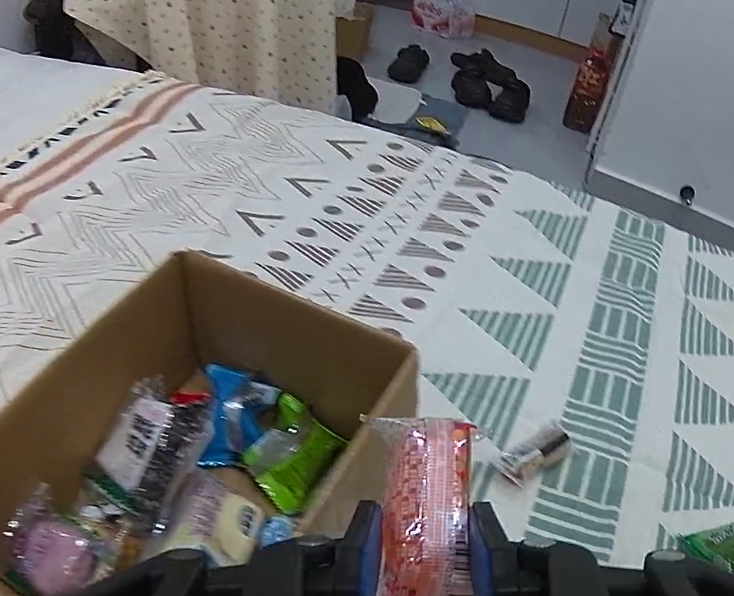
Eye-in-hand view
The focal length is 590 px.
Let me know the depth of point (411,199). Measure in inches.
22.8
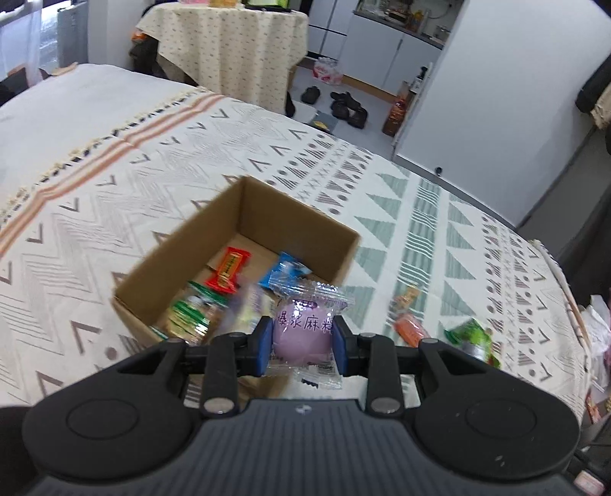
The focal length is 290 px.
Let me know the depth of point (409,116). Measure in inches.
57.4
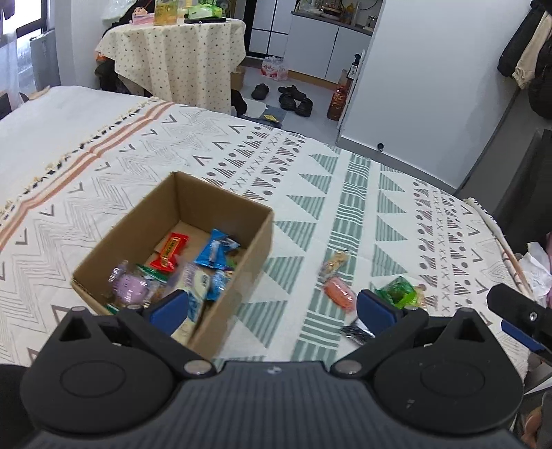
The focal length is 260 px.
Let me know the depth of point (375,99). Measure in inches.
50.7
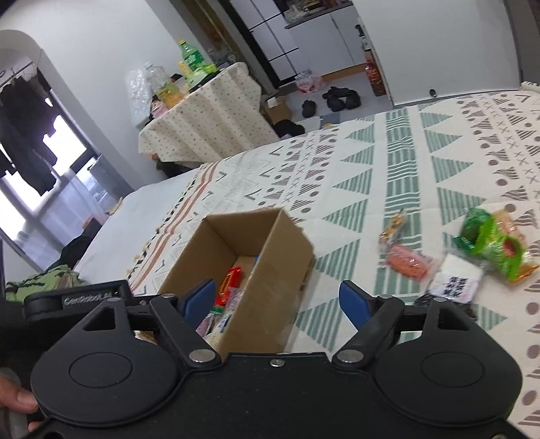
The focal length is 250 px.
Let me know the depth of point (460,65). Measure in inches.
36.2
